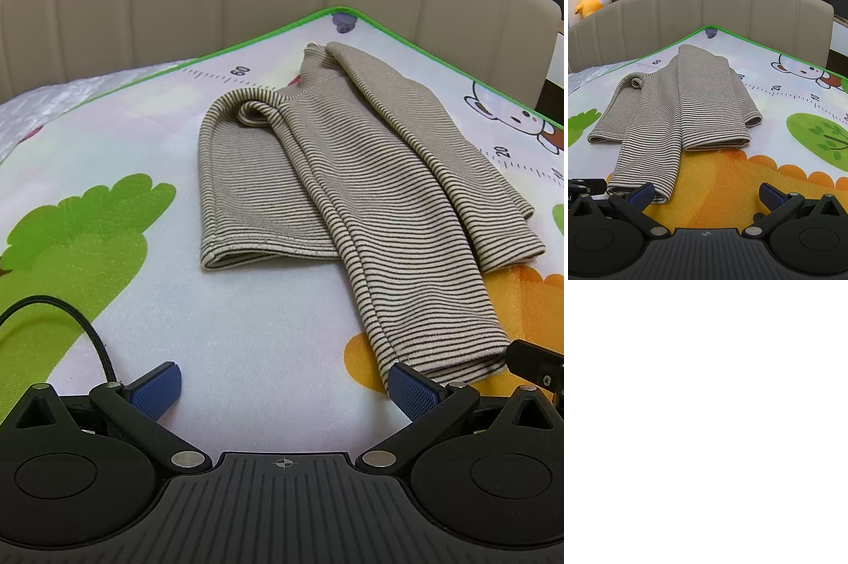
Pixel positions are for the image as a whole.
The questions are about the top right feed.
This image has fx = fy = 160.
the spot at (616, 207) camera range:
68mm
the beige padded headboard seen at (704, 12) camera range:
477mm
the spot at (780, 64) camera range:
459mm
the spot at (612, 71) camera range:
476mm
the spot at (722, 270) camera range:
36mm
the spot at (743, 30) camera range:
500mm
